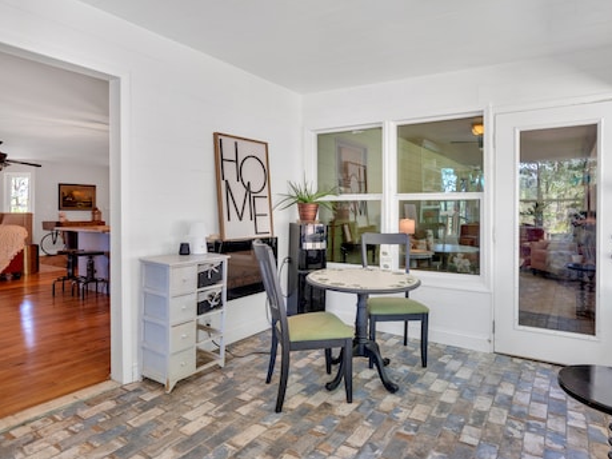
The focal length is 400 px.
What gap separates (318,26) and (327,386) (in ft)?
8.10

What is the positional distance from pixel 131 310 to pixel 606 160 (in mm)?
3633

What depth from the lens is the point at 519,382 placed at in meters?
2.75

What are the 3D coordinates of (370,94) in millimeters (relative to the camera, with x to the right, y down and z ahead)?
(665, -1383, 3973)

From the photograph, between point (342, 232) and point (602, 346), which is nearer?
point (602, 346)

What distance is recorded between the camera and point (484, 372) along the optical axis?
2.92 meters

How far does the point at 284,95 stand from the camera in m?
4.22

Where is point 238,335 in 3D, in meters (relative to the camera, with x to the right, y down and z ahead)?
(-0.60, 0.96, 3.69)

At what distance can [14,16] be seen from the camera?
7.64 feet

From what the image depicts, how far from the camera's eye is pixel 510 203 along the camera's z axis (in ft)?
10.5

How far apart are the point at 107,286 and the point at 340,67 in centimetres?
438

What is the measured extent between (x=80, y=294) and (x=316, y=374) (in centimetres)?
415

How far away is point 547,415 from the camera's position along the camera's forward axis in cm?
230

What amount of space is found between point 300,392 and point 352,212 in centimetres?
210

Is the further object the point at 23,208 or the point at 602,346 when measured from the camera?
the point at 23,208

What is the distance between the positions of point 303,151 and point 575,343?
10.3 ft

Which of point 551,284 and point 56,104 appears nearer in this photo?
point 551,284

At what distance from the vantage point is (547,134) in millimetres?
3067

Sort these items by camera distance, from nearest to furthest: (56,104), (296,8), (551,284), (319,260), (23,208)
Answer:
(296,8) < (551,284) < (319,260) < (56,104) < (23,208)

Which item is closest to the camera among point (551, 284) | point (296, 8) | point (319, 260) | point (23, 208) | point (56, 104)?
point (296, 8)

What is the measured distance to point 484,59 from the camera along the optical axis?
10.3 ft

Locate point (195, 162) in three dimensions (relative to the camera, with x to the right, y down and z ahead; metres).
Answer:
(-0.89, -0.55, 3.33)

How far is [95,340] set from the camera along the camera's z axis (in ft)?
12.4
